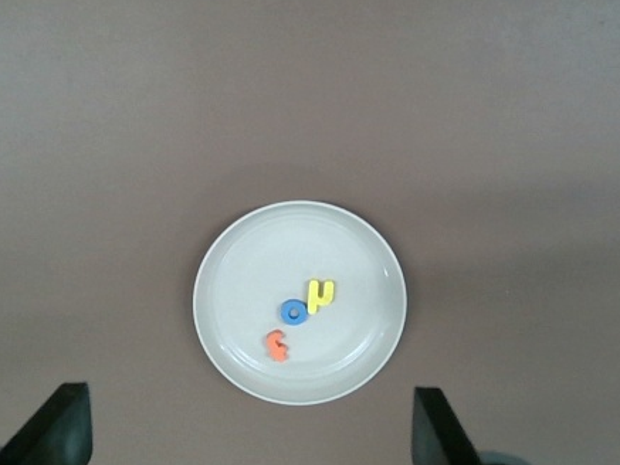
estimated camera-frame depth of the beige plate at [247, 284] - 52.9 cm
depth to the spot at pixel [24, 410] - 54.9 cm
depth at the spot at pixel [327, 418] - 56.5 cm
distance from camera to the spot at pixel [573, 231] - 53.6 cm
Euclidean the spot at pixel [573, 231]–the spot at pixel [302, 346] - 28.5 cm
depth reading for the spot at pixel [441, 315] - 54.7 cm
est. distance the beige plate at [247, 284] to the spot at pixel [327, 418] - 16.2 cm
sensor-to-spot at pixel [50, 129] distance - 49.3 cm
